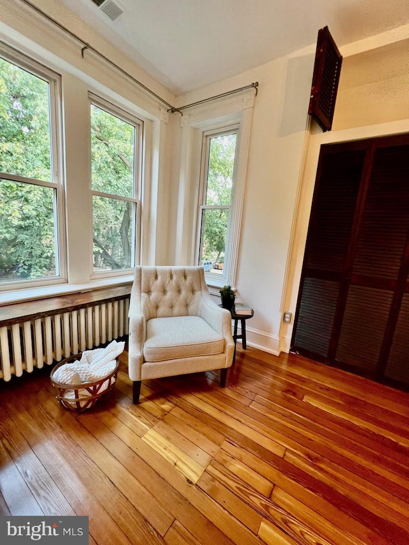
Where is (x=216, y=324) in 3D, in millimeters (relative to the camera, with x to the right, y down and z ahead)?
(94, 413, 1698)

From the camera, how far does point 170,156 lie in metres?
2.66

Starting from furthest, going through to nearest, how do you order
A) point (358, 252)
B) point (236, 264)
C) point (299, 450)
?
point (236, 264) > point (358, 252) > point (299, 450)

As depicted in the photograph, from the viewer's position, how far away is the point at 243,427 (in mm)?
1343

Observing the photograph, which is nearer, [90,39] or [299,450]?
[299,450]

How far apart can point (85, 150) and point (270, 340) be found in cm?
254

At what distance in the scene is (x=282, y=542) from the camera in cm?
84

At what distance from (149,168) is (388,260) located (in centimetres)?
258

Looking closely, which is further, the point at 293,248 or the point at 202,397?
the point at 293,248

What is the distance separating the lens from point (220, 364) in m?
1.61

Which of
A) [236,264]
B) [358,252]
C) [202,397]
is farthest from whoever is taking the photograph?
[236,264]

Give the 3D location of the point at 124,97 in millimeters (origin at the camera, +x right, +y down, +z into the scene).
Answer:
(-769, -1678, 2039)

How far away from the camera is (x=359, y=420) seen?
146cm

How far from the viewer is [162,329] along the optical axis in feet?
5.31

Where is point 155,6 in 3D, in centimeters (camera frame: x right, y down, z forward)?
(-35, -191, 153)

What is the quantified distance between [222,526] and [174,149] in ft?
10.3

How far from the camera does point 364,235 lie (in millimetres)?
1823

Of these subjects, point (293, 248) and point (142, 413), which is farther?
point (293, 248)

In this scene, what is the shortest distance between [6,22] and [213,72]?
1.61 metres

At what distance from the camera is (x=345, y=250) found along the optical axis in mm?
1913

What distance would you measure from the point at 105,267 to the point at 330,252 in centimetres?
228

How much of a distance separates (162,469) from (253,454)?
19.6 inches

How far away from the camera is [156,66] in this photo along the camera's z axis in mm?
2082
